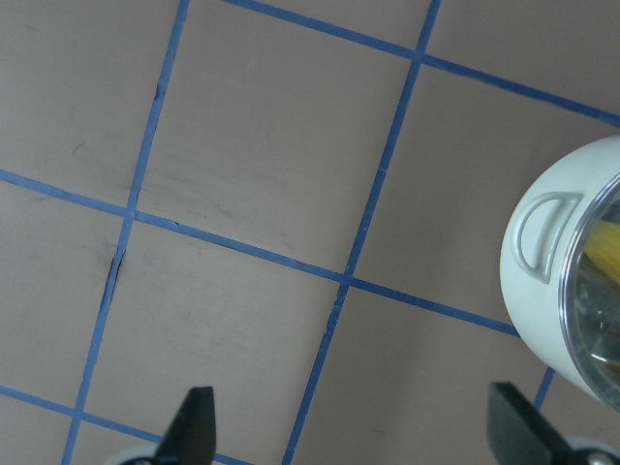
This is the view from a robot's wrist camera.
Prompt: Which lies at a shorter distance from the camera: point (542, 231) or point (107, 120)?
Response: Point (542, 231).

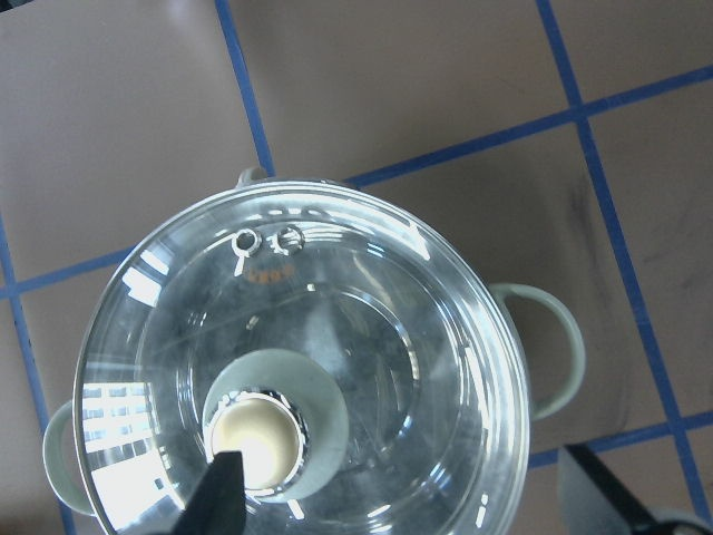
Prompt: Which lies at a shorter distance from the camera: point (13, 83) or point (335, 457)?
Response: Point (335, 457).

